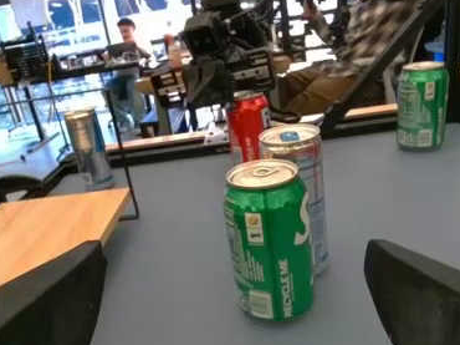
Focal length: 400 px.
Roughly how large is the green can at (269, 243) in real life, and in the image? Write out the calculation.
Actual span ≈ 12.8 cm
Edge pixels: (261, 161), (278, 321)
Apparent span = √((278 - 261)² + (321 - 161)²) = 161 px
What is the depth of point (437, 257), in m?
0.375
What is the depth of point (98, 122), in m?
0.667
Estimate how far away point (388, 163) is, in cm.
59.2
